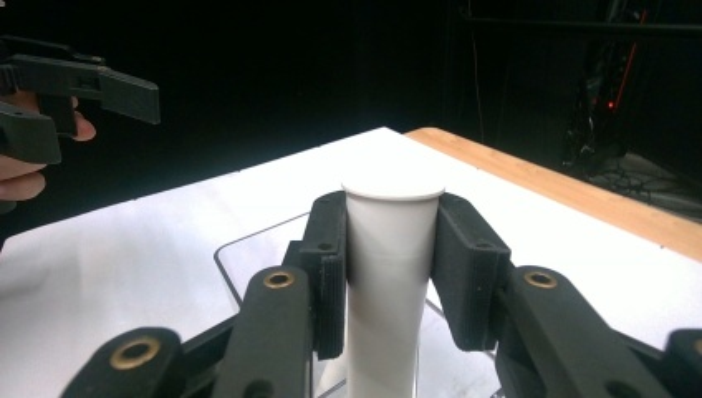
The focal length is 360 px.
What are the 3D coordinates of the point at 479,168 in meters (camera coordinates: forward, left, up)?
(0.494, -0.176, 0.042)

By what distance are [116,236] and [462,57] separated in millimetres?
1255

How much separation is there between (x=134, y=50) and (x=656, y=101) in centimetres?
193.2

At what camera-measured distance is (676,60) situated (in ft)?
4.717

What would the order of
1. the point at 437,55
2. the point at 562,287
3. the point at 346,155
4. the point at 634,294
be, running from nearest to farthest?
1. the point at 562,287
2. the point at 634,294
3. the point at 346,155
4. the point at 437,55

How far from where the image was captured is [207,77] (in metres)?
0.768

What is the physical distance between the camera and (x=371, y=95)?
3.531ft

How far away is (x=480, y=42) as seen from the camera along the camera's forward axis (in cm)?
132.5

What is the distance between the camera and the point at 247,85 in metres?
0.826

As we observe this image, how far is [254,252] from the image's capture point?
18.5cm

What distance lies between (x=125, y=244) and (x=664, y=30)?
3.758 feet

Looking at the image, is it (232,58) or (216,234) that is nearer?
(216,234)

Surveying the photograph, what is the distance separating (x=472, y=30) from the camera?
1282 mm

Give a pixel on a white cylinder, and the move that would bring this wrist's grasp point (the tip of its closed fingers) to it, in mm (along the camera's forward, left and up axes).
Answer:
(389, 281), offset (-22, -1, -14)

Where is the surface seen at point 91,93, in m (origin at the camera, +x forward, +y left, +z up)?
(0.230, 0.167, 0.068)

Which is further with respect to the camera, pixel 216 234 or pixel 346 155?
pixel 346 155

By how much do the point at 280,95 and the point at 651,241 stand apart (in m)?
0.772

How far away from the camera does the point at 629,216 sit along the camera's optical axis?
37.7 cm
